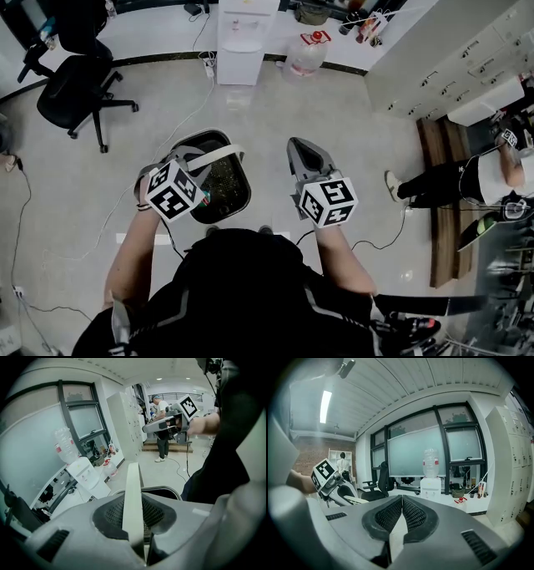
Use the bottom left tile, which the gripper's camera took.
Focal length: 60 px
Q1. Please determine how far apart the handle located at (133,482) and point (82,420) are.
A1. ~178 cm

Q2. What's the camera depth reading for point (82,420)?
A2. ~102 cm

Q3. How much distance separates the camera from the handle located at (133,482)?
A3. ~11 cm

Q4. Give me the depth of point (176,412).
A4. ~14 cm

